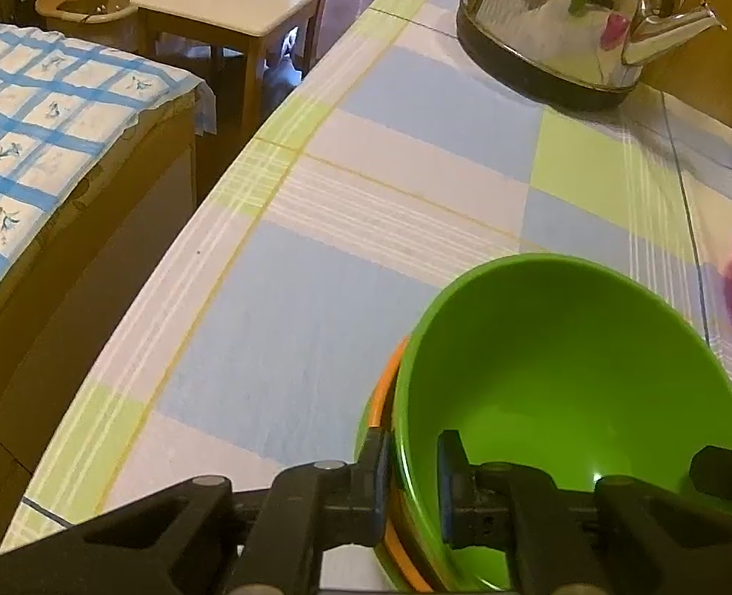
Q: Give the pixel coordinates of any table. If something is missing from the image, reply 'n/a'.
A: (x=284, y=297)
Q: Let me know how far beyond the surface at (x=290, y=207) the surface at (x=464, y=45) sits along the viewing direction. Measure in millimeters. Answer in a sentence.
A: The range offset of the surface at (x=464, y=45) beyond the surface at (x=290, y=207) is 190 mm.
